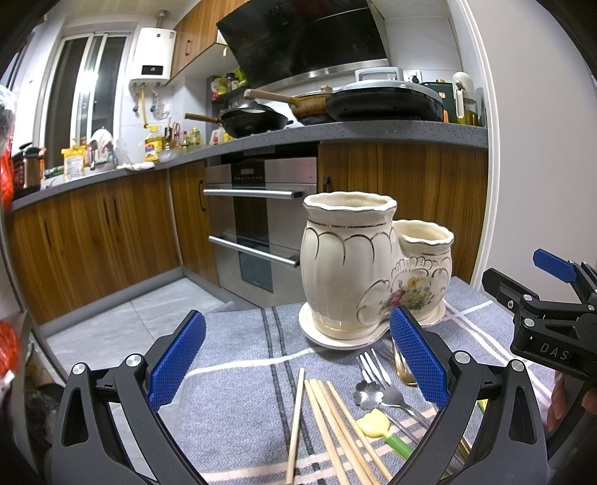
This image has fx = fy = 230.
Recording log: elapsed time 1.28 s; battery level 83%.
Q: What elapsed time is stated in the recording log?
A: The stated elapsed time is 1.28 s.
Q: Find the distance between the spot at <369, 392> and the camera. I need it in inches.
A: 6.6
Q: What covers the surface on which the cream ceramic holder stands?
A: The surface is covered by a grey cloth with light and dark stripes.
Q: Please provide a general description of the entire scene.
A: The photograph shows a kitchen with wood-grain cabinets, a grey countertop holding pans, and a built-in metallic appliance. In the foreground, a cream ceramic holder with a floral decoration stands near several wooden sticks and assorted utensils. Black gripper jaws with blue pads appear at the edges of the view.
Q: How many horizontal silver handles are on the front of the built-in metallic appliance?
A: There are two horizontal silver handles on the front of the appliance.
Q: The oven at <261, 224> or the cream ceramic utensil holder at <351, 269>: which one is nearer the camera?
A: cream ceramic utensil holder
